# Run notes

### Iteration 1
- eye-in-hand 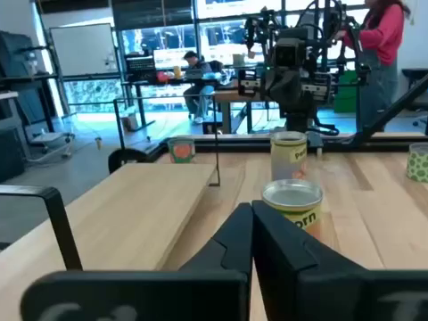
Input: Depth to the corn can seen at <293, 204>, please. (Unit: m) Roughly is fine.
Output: In camera coordinates, the corn can seen at <293, 204> has a depth of 0.3 metres.

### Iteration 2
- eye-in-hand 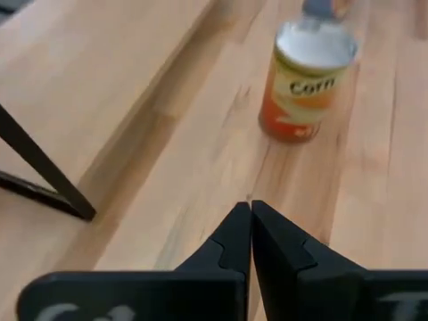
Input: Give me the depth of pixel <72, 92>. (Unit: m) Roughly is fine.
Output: Along the camera's viewing axis, pixel <72, 92> is 0.3 metres out.
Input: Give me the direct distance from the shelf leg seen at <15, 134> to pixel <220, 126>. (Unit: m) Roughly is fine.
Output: Between the shelf leg seen at <15, 134> and pixel <220, 126>, the distance is 0.2 metres.
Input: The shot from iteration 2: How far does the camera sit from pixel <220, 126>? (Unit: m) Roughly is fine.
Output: Pixel <220, 126> appears at a camera distance of 0.3 metres.
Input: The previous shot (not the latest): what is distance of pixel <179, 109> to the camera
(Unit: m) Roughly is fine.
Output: The distance between the lens and pixel <179, 109> is 4.3 metres.

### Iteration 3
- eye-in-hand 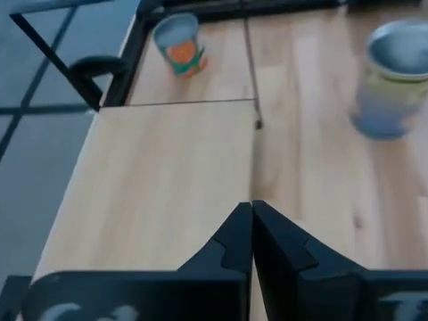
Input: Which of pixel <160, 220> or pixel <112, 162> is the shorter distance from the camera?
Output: Of pixel <112, 162> and pixel <160, 220>, the one nearer the lens is pixel <160, 220>.
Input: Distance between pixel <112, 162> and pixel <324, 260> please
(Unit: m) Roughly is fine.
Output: From pixel <112, 162> to pixel <324, 260> it is 0.3 metres.
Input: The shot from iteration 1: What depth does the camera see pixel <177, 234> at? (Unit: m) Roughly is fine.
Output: The photo places pixel <177, 234> at a depth of 0.4 metres.

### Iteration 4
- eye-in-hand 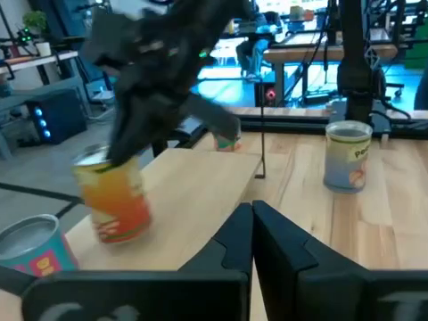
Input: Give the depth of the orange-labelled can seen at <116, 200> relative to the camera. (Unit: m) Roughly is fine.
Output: The distance from the camera to the orange-labelled can seen at <116, 200> is 0.3 metres.
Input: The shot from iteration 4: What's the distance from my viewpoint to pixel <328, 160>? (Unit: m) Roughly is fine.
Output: Measured from the camera, pixel <328, 160> is 0.5 metres away.
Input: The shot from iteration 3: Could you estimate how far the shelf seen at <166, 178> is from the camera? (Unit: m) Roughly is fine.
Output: In camera coordinates, the shelf seen at <166, 178> has a depth of 0.3 metres.
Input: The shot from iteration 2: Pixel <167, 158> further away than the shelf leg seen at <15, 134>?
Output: yes
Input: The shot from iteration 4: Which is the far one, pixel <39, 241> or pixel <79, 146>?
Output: Out of pixel <39, 241> and pixel <79, 146>, the one further from the camera is pixel <79, 146>.
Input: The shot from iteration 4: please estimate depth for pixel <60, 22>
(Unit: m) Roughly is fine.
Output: Pixel <60, 22> lies at roughly 3.8 metres from the camera.
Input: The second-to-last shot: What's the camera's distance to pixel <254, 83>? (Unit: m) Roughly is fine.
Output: Pixel <254, 83> sits 0.4 metres from the camera.
